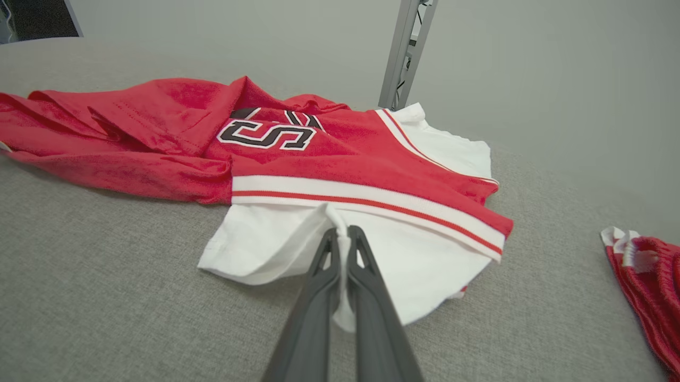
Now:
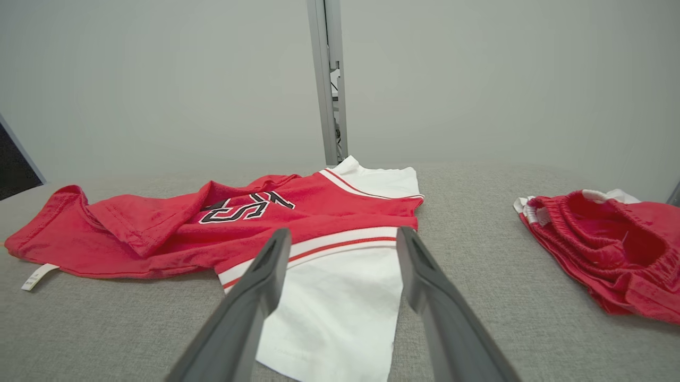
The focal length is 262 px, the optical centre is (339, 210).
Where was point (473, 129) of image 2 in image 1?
[560, 123]
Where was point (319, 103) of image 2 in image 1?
[395, 32]
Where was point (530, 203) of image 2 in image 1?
[636, 242]
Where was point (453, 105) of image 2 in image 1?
[552, 86]
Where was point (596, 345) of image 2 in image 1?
out of view
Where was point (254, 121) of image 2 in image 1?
[314, 31]
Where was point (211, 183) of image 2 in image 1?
[246, 80]
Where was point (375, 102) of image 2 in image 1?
[461, 51]
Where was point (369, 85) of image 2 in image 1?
[462, 27]
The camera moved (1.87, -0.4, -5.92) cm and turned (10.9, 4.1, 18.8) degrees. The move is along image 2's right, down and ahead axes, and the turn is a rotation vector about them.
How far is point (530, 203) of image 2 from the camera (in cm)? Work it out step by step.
In image 1: (636, 242)
Lens distortion: too large to triangulate
Depth by eye ≈ 25.5 cm
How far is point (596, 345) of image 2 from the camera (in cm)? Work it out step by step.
In image 1: out of view, so can't triangulate
Depth by eye ≈ 16.7 cm
